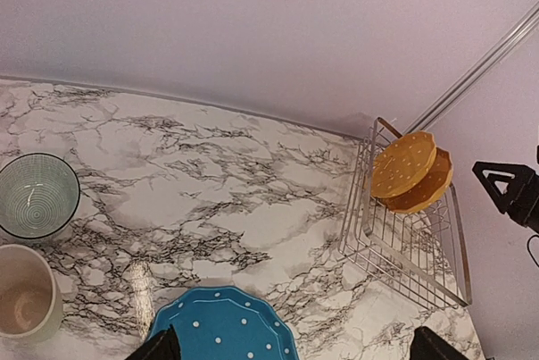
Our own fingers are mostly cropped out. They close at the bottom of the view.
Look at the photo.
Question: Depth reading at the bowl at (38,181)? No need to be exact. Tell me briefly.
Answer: Close to 30 centimetres.

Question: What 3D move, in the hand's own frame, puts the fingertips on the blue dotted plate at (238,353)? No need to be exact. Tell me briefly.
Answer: 7 centimetres left, 23 centimetres down and 16 centimetres forward.

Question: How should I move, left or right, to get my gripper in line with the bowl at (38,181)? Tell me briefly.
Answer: Should be left.

